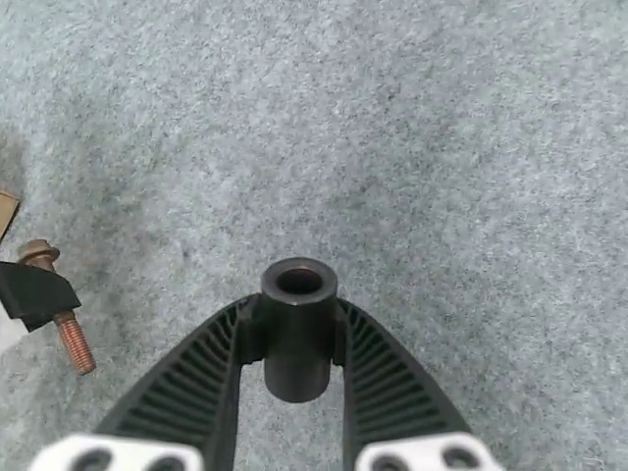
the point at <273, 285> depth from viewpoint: 114 mm
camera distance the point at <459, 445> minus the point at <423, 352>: -125 mm
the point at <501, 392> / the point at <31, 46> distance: 391 mm
